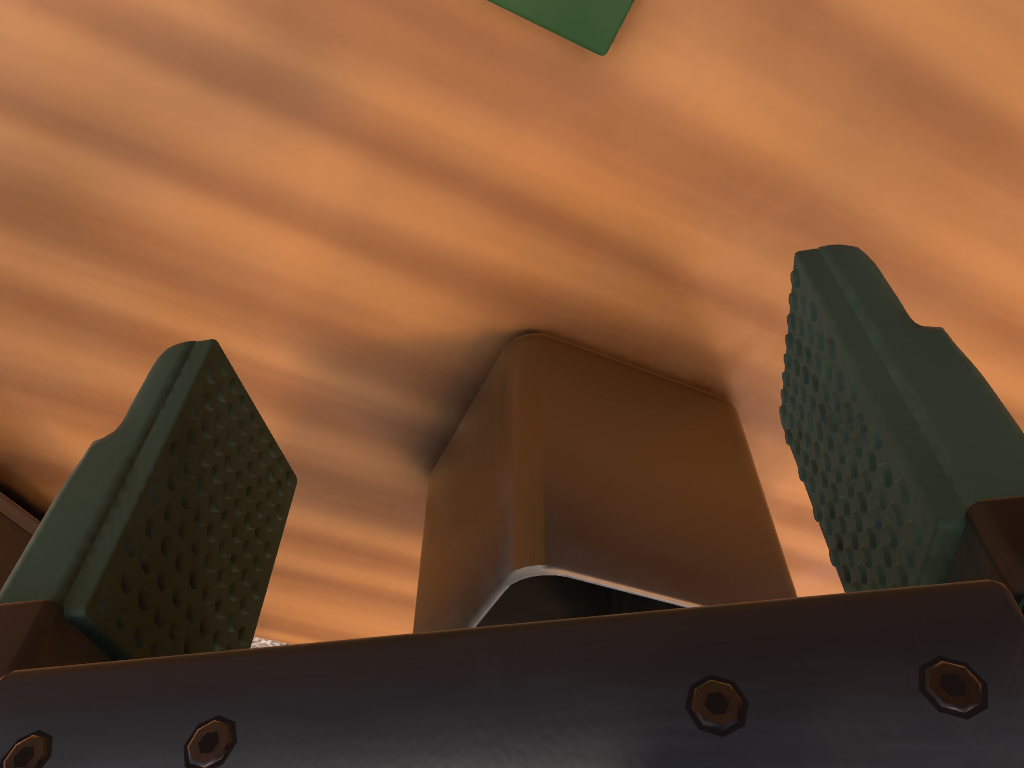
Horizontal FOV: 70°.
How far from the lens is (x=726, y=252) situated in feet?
0.95

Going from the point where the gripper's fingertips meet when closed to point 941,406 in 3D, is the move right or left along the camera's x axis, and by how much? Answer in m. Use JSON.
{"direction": "right", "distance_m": 0.049}

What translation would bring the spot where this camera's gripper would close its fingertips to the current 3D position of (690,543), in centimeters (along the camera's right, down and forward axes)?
(6.3, 5.7, 13.0)

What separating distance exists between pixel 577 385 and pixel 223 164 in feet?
0.51

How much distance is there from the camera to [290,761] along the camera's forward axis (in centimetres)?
6.1

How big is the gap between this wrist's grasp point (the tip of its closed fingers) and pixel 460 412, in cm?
22.1

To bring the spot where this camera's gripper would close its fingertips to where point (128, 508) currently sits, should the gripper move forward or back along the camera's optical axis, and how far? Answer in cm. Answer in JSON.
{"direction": "back", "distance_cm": 3.4}

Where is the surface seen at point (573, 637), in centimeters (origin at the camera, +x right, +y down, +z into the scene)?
(0.5, 2.2, 6.5)

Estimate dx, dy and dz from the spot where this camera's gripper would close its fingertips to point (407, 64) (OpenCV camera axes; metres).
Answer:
(-0.034, -0.104, 0.109)

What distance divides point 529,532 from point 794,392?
13.1 centimetres

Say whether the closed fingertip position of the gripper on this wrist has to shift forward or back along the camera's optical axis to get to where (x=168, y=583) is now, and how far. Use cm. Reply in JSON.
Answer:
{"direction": "back", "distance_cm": 3.0}

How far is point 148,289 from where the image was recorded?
0.30m

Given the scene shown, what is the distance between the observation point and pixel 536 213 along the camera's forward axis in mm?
278

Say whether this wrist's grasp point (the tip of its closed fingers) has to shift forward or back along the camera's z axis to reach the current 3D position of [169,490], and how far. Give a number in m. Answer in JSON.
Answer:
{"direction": "back", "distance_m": 0.025}

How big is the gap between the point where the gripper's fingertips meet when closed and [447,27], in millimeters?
153

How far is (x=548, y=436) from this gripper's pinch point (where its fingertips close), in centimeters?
13.9

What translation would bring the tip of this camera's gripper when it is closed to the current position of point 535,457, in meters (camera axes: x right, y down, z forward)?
(0.008, 0.027, 0.129)

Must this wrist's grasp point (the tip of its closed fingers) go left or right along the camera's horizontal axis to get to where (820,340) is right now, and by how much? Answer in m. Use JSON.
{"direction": "right", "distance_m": 0.044}

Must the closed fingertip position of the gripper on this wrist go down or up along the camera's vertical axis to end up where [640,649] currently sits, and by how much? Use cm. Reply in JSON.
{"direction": "down", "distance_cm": 2.3}

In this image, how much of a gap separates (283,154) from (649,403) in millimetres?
173
